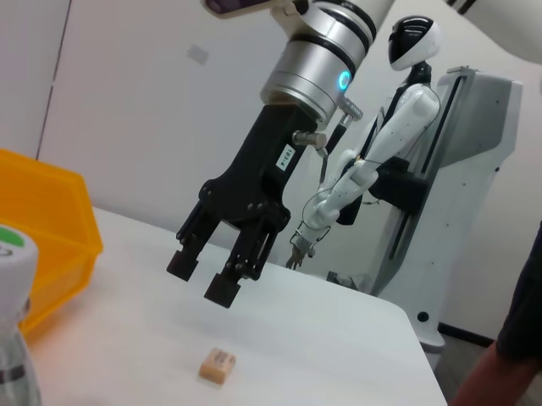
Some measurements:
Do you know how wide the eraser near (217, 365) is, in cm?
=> 2 cm, roughly.
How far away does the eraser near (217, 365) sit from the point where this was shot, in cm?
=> I'd say 43 cm.
